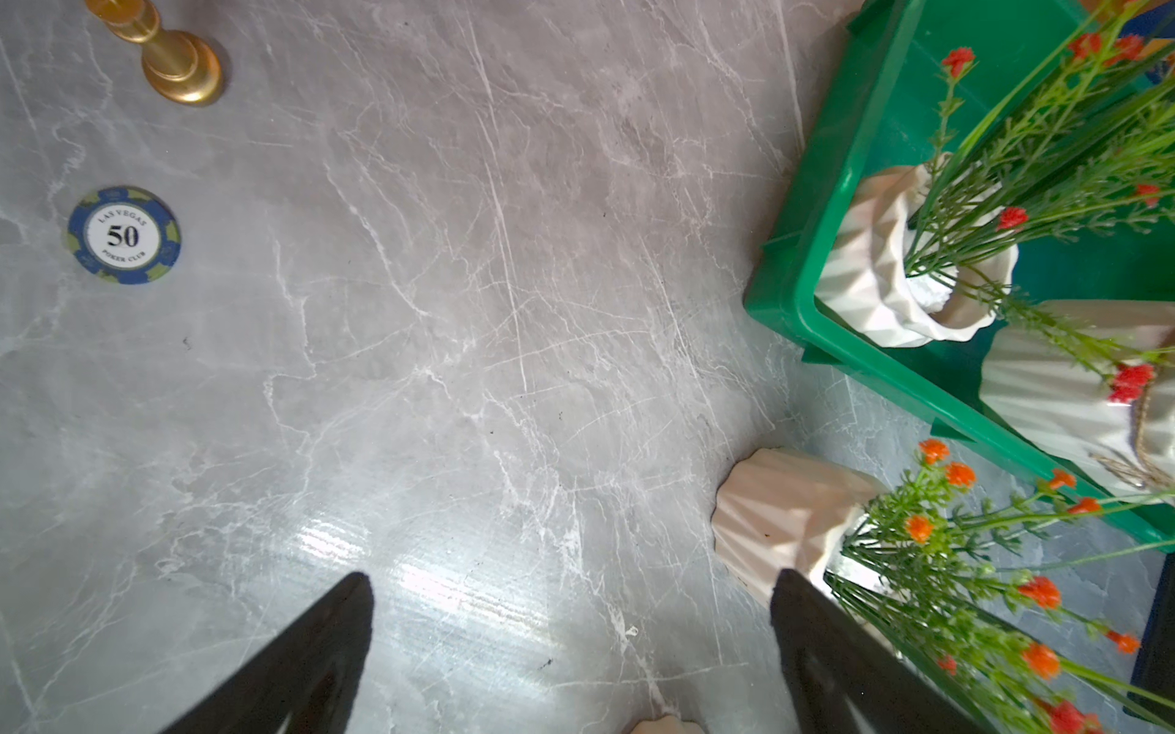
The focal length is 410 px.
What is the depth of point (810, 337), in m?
0.212
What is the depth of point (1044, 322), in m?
0.168
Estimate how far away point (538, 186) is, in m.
0.231
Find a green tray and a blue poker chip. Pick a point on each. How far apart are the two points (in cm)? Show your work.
Green tray: pixel (891, 54), depth ≈ 21.3 cm
Blue poker chip: pixel (124, 230), depth ≈ 18.5 cm
Difference in the image plane ≈ 37.9 cm
Depth difference = 21.3 − 18.5 = 2.8 cm
Distance = √(difference in the image plane² + depth difference²) = √(37.9² + 2.8²) = 38.0 cm
